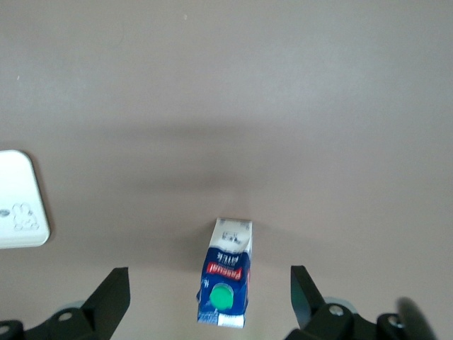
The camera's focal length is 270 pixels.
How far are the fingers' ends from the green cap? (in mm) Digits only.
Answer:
269
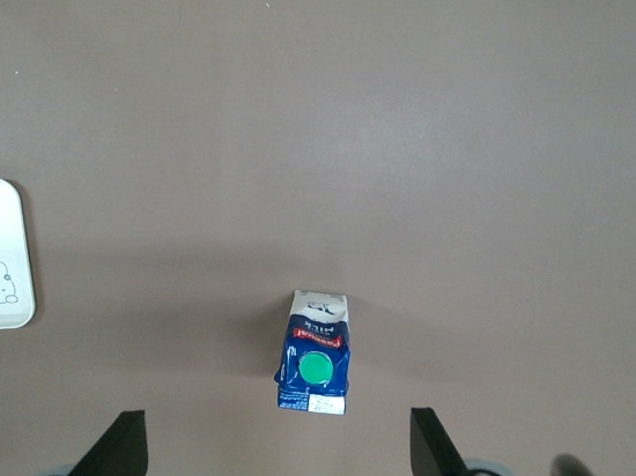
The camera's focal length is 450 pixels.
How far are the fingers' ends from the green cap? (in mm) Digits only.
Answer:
308
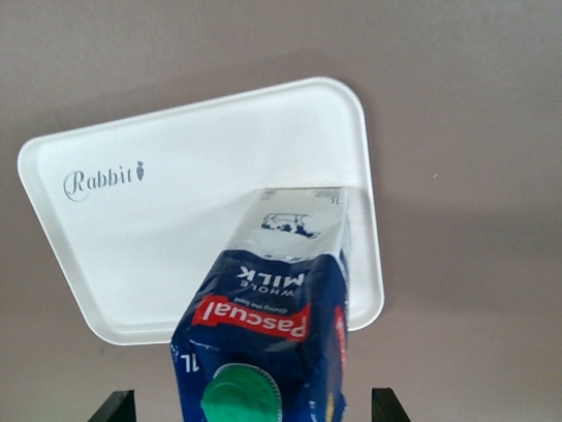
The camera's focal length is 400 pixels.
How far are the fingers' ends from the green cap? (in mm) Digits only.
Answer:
15
